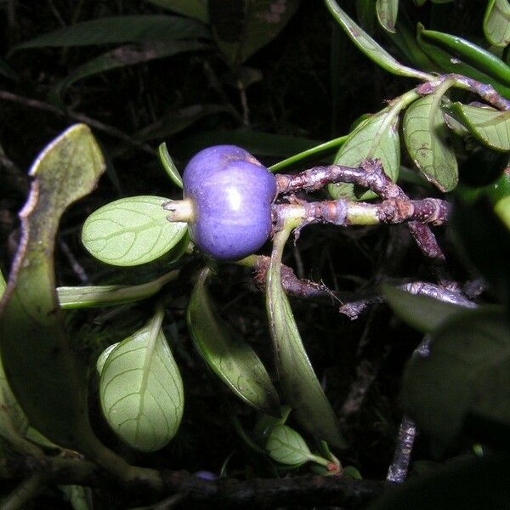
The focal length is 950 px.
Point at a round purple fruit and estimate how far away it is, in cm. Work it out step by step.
Position in the image: (229, 201)
Endpoints: (221, 145), (235, 259)
Apparent span = sqrt((235 - 221)^2 + (259 - 145)^2) = 115 px
Real span: about 1.2 cm
Distance from the camera = focal length * real span / apparent span = 950 * 1.2 / 115 = 9.9 cm
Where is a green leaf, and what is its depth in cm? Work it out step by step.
Position in the image: (297, 357)
Endpoints: (276, 233), (319, 437)
Apparent span = sqrt((319 - 276)^2 + (437 - 233)^2) = 208 px
Real span: about 2.2 cm
Distance from the camera = focal length * real span / apparent span = 950 * 2.2 / 208 = 10.0 cm
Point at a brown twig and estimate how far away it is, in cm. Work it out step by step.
Position in the image: (350, 297)
Endpoints: (253, 280), (474, 304)
Apparent span = sqrt((474 - 253)^2 + (304 - 280)^2) = 222 px
Real span: about 2.6 cm
Distance from the camera = focal length * real span / apparent span = 950 * 2.6 / 222 = 11.1 cm
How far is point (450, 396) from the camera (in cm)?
6.8
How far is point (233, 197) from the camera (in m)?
0.095
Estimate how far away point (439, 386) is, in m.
0.068
